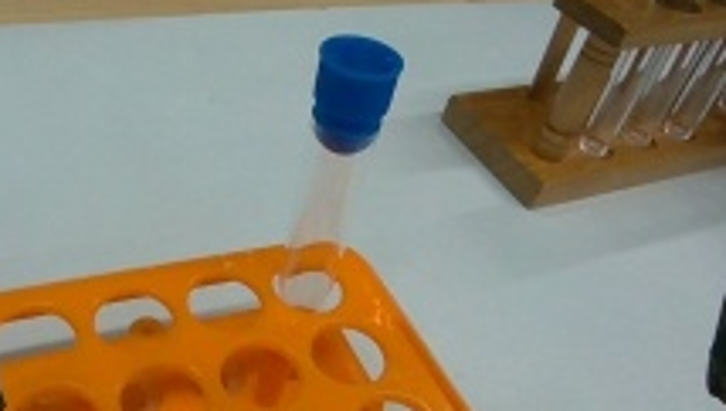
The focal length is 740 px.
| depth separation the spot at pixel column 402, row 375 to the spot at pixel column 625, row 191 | 18.1 centimetres |
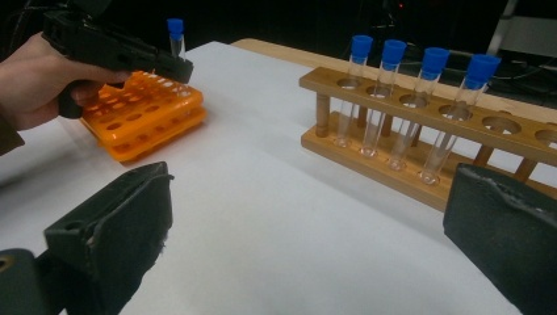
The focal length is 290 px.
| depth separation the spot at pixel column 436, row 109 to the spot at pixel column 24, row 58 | 4.6 centimetres |
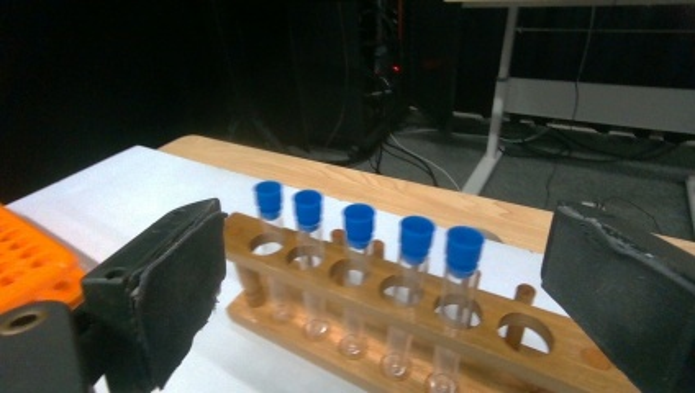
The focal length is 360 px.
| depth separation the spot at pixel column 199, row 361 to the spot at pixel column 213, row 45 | 119.7 centimetres |
